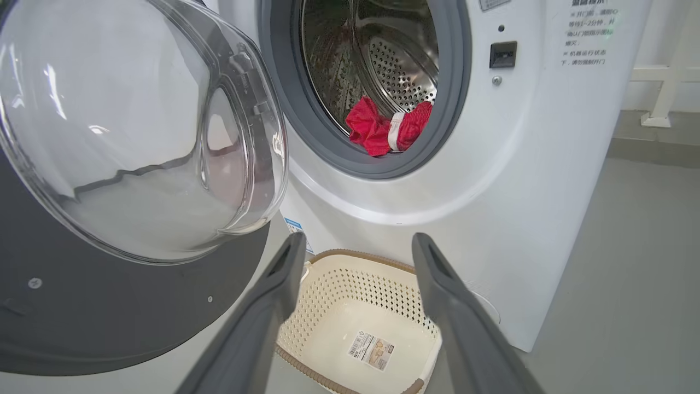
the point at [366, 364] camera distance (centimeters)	50.0
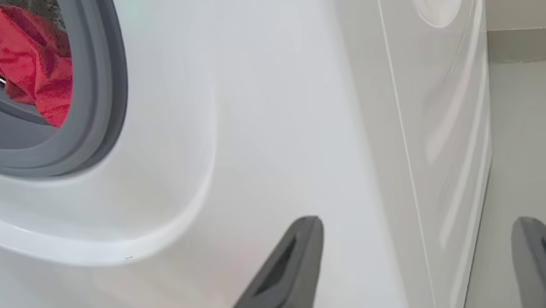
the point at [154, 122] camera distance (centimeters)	32.3
